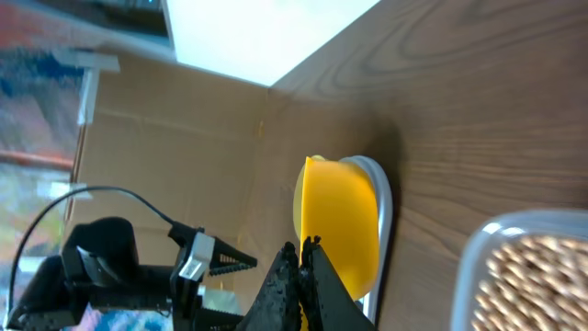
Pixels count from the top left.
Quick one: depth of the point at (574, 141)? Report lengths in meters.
0.203 m.
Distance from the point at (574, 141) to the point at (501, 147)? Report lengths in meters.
0.051 m.
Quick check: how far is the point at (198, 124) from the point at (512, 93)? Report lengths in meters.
1.003 m.
